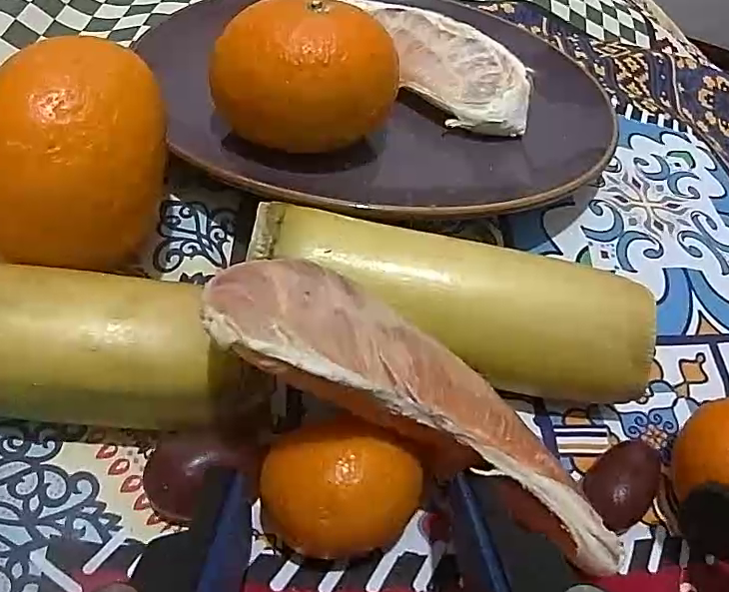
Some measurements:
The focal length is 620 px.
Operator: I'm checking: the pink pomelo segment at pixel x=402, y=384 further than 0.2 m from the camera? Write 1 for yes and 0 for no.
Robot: 0
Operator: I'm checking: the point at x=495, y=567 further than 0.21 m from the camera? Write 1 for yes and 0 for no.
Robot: 0
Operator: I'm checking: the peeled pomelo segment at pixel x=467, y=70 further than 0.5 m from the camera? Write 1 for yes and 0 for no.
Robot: 0
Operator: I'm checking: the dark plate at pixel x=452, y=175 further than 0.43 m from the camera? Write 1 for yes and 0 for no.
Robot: 0
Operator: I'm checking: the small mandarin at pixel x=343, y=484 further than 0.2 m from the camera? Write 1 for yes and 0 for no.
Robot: 0
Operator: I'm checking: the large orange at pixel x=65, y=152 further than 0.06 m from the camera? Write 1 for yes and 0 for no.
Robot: 1
